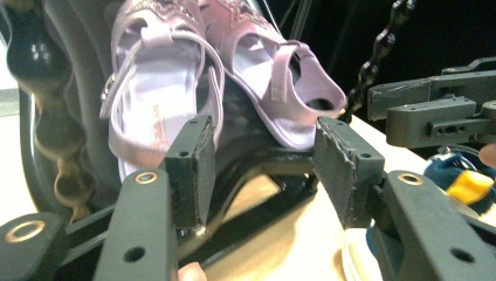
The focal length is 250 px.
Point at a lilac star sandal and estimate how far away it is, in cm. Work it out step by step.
Position in the image: (255, 52)
Edges: (240, 85), (296, 42)
Apparent size = √((296 − 240)² + (85 − 42)²) = 71 px
Real size ≈ 6.2 cm
Distance from the camera = focal length × real size ÷ apparent size = 250 × 6.2 ÷ 71 = 21.8 cm
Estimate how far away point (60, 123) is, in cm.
9.2
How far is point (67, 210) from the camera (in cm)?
13.3
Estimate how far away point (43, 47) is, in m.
0.075
